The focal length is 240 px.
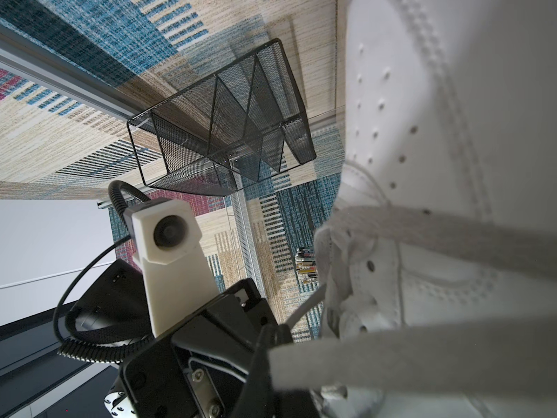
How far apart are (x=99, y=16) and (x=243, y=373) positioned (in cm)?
41.4

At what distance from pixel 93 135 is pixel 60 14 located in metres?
0.273

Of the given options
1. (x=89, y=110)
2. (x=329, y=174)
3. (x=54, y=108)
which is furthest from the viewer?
(x=329, y=174)

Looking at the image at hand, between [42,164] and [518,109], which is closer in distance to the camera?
[518,109]

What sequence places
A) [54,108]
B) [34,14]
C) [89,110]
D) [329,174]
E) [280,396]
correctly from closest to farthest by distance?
[280,396]
[34,14]
[54,108]
[89,110]
[329,174]

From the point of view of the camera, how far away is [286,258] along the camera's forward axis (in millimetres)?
787

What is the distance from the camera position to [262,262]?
0.806 metres

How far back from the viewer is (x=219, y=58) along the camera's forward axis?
419 mm

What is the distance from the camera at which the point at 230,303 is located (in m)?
0.158

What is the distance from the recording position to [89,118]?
454 mm

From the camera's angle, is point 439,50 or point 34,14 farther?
point 34,14

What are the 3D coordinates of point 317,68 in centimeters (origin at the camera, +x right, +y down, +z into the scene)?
(8.3, -28.3, 50.3)

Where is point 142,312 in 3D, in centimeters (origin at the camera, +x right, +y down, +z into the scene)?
(-11.8, 8.4, 20.5)

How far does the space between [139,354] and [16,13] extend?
1.273 feet

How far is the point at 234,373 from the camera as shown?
0.116 m

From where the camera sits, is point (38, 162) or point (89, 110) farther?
point (38, 162)

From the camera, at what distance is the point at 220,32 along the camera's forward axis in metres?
0.367

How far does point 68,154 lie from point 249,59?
487mm

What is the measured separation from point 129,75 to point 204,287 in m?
0.399

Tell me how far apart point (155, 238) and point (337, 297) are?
114mm

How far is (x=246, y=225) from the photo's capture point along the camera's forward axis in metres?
0.790

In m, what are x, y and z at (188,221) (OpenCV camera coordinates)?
(-0.061, 0.008, 0.158)

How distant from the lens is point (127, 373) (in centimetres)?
13.0
